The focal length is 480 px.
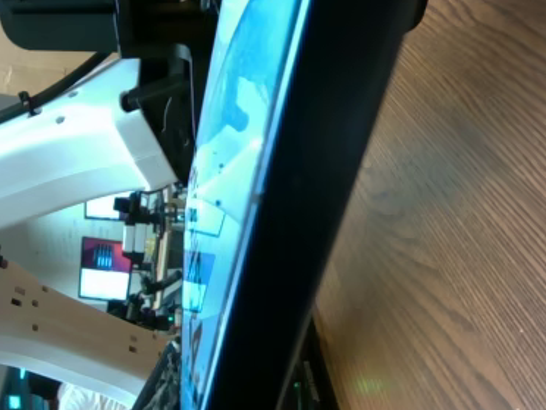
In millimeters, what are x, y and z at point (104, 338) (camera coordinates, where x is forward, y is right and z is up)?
(371, -135, -107)

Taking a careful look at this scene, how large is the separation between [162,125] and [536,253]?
20.9 cm

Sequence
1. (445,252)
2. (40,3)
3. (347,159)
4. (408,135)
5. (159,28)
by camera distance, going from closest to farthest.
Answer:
(347,159) → (40,3) → (159,28) → (445,252) → (408,135)

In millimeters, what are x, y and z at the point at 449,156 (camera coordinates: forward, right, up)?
(348, 123, 34)

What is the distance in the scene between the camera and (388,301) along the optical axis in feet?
1.342

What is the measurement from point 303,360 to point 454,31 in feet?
1.177

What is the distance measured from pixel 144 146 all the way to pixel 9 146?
7.1 centimetres

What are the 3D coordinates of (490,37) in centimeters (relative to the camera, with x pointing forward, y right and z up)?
(31.7, 13.8, 10.7)

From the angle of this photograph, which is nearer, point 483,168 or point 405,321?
point 483,168

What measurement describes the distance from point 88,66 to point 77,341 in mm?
210

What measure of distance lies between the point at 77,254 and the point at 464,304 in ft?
12.415

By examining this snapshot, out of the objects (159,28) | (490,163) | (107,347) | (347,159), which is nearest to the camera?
(347,159)

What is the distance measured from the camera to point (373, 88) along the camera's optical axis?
0.038 meters

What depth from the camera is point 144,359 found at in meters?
0.387

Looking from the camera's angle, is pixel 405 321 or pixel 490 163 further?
pixel 405 321

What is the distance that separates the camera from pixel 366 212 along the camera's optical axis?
458 mm

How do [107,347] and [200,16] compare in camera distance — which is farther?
[107,347]

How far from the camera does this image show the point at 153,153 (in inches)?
9.06

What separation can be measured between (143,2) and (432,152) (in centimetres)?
24.6

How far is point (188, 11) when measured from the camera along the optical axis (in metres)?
0.215

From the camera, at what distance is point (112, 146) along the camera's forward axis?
0.228 meters

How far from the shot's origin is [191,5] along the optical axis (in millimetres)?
217

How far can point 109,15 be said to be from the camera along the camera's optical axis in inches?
7.62
